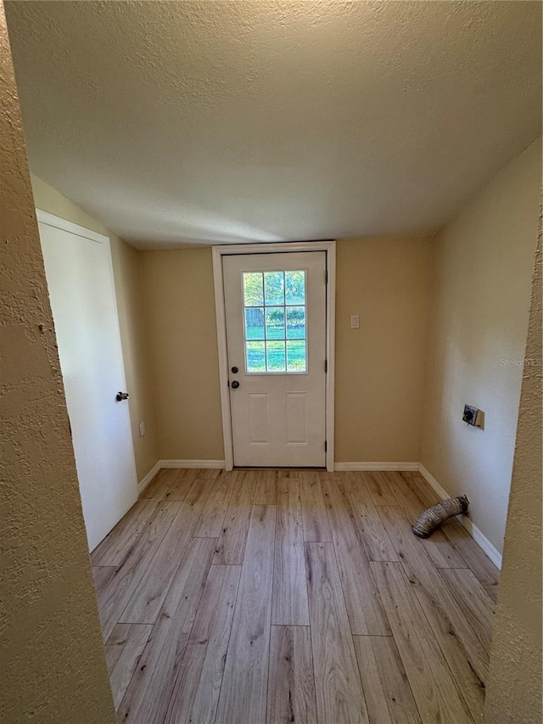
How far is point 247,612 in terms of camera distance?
1.28m

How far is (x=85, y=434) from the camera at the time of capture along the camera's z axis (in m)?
1.66

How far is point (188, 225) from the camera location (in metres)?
1.88

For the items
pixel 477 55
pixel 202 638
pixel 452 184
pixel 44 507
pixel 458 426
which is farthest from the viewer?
pixel 458 426

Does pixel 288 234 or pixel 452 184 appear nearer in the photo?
pixel 452 184

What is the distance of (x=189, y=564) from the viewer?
155 centimetres

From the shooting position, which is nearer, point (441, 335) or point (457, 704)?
point (457, 704)

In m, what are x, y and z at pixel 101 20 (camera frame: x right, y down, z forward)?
(-0.48, -0.96, 0.75)

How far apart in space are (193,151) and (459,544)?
8.51ft

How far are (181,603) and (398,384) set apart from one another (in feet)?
6.96

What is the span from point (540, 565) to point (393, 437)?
1897 mm

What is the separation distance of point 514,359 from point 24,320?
1.93 m

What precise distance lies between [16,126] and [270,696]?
1808 millimetres

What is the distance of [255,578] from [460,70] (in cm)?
234

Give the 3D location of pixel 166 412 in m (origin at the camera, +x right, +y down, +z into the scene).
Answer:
(-1.00, 0.48, 2.54)

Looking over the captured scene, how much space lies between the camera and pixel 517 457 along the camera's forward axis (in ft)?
2.19

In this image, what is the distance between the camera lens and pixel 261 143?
3.88 ft

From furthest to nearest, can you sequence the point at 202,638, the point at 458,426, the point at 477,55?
the point at 458,426 > the point at 202,638 > the point at 477,55

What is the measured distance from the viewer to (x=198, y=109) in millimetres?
1020

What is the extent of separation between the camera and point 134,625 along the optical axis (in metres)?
1.24

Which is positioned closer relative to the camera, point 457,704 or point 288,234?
point 457,704

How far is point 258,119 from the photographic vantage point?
41.9 inches

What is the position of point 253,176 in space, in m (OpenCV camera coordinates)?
(-0.10, -0.97, 1.40)
